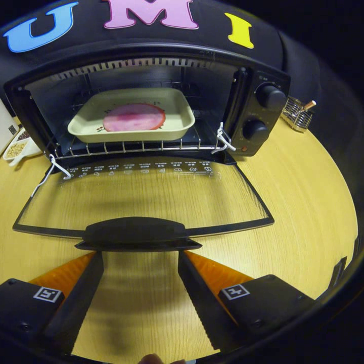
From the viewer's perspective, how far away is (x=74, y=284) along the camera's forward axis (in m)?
0.068

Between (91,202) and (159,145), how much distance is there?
0.124 meters

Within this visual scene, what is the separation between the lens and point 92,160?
221mm

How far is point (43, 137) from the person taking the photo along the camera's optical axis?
14.6 centimetres

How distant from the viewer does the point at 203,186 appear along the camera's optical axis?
22.7 cm

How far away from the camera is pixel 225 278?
9.3cm

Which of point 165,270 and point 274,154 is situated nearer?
point 165,270

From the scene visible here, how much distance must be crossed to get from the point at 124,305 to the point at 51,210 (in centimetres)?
16.9

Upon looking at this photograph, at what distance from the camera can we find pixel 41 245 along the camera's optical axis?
13.7cm

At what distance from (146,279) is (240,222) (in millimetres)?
135

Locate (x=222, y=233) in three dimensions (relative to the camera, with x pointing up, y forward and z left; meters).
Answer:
(-0.068, 0.185, -0.051)

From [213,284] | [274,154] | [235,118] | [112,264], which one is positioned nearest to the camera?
[213,284]

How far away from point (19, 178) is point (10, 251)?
0.525 ft

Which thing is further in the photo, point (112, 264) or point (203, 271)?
point (112, 264)

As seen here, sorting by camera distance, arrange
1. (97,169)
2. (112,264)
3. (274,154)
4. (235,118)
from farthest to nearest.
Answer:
(274,154) → (97,169) → (235,118) → (112,264)

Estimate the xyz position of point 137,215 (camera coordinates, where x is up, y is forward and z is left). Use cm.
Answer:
(-4.6, 18.7, 5.1)

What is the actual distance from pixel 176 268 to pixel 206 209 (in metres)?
0.087

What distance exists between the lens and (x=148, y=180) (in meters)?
0.220

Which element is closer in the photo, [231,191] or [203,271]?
[203,271]

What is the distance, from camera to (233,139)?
0.674ft

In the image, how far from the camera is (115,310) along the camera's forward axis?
0.112 metres

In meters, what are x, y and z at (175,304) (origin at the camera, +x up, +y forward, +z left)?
(-0.145, 0.129, -0.004)

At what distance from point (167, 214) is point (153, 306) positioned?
0.405ft
